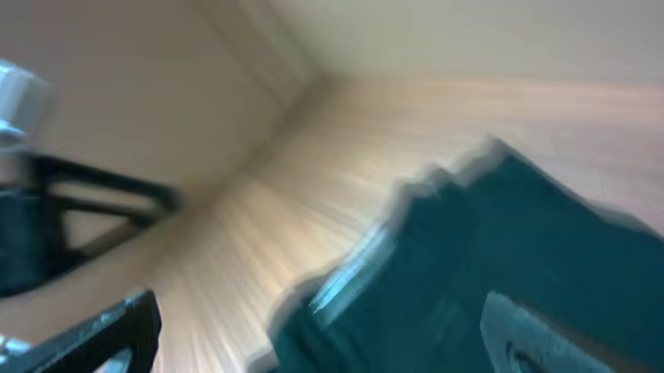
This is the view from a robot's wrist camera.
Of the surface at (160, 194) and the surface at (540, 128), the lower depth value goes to the surface at (160, 194).
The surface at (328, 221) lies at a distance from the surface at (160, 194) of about 271 mm.
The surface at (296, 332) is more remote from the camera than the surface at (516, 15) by 52 mm.
